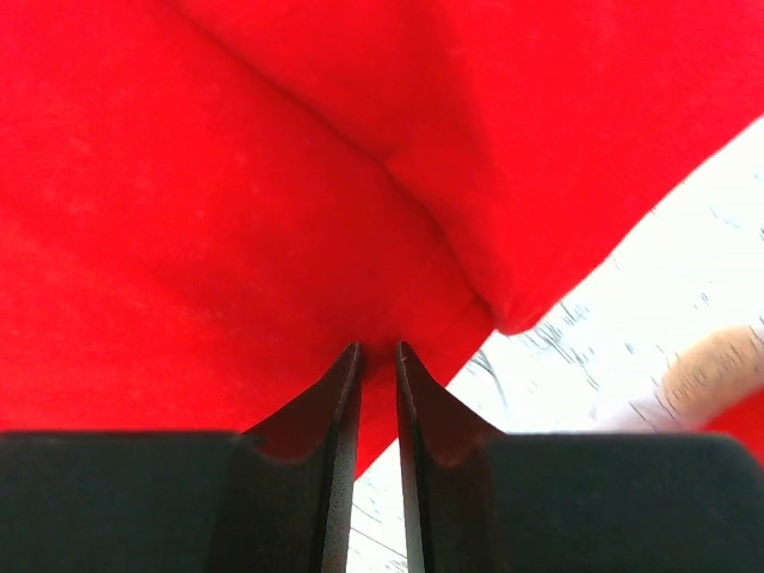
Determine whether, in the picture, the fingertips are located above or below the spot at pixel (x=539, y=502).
Above.

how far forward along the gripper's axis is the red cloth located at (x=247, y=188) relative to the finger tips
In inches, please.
Approximately 0.9 inches.

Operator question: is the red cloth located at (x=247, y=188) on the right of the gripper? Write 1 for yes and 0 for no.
0

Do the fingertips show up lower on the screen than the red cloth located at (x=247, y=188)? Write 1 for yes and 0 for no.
1.

